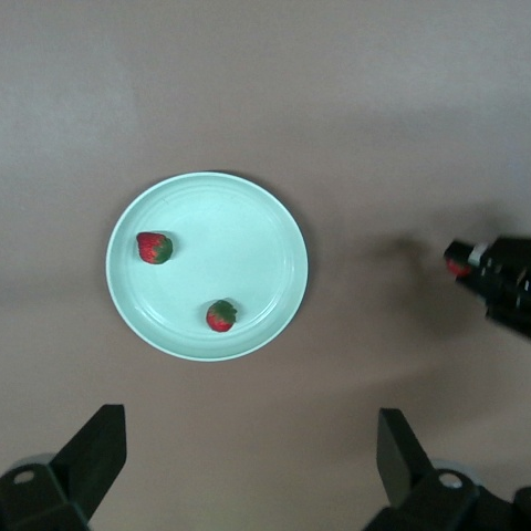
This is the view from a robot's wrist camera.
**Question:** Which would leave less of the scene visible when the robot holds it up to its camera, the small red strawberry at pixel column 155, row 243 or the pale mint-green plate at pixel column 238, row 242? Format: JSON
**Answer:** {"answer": "the pale mint-green plate"}

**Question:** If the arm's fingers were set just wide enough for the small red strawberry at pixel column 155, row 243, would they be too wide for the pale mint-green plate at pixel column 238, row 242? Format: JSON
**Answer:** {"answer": "no"}

